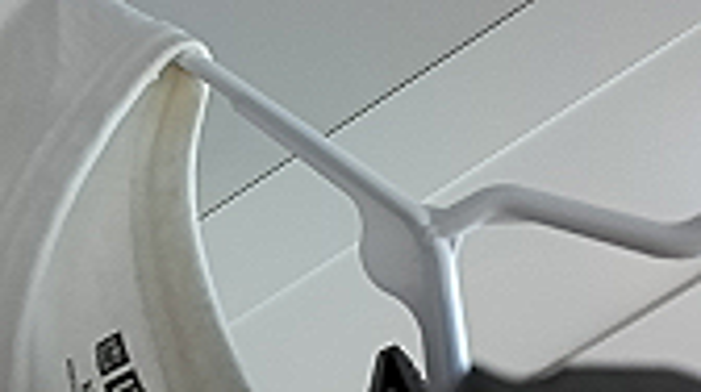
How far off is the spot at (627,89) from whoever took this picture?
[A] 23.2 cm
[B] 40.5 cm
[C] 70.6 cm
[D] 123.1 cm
B
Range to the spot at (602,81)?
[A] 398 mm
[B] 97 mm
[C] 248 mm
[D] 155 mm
A
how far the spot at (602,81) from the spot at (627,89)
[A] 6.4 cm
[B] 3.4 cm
B
